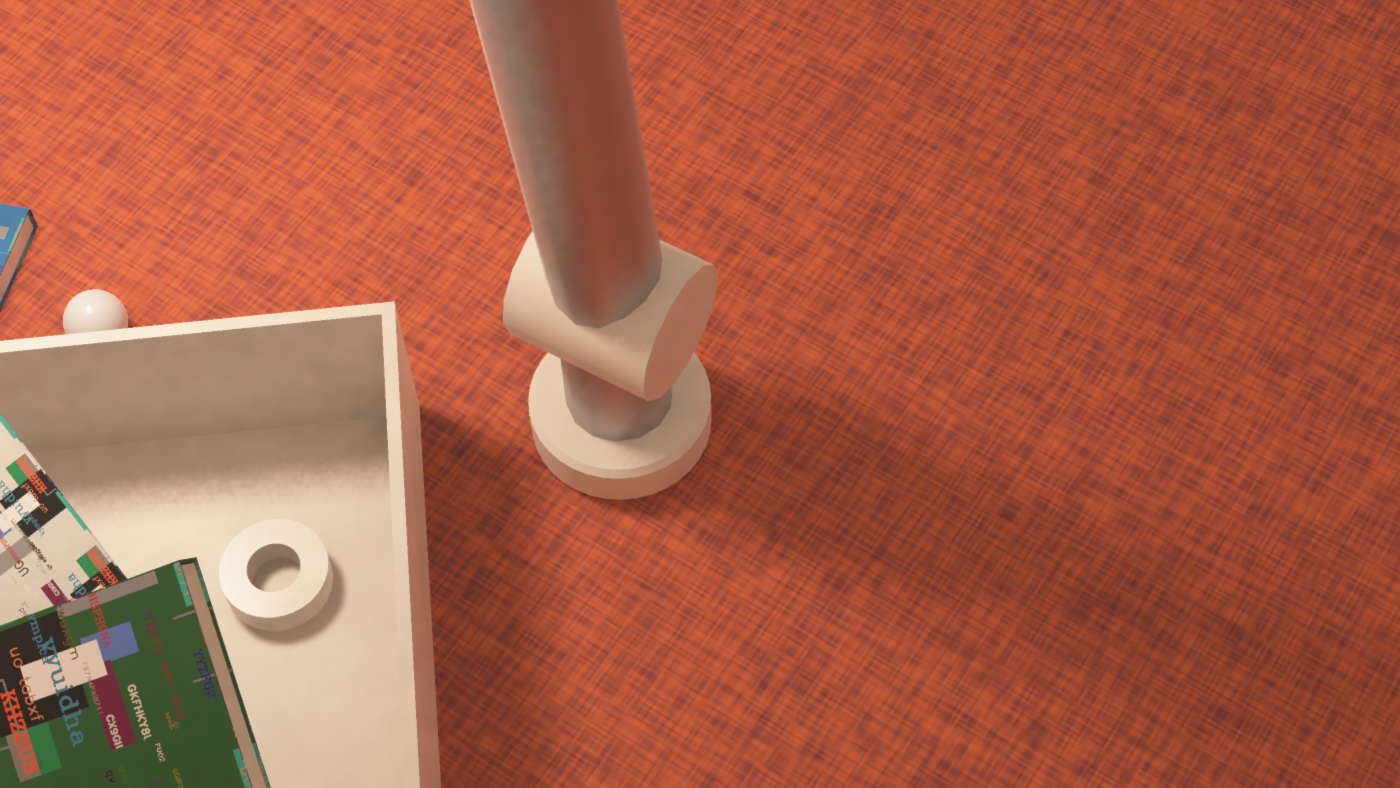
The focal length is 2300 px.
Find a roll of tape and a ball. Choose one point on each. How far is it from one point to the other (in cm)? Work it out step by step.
Roll of tape: at (267, 548), depth ≈ 136.7 cm
Ball: at (94, 313), depth ≈ 142.8 cm
Offset in the image plane ≈ 18.5 cm
Depth offset = 142.8 - 136.7 = 6.1 cm
Total distance = sqrt(offset in the image plane^2 + depth offset^2) = sqrt(18.5^2 + 6.1^2) = 19.5 cm
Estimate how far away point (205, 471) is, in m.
1.411
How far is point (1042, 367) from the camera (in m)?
1.443
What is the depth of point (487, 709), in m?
1.333
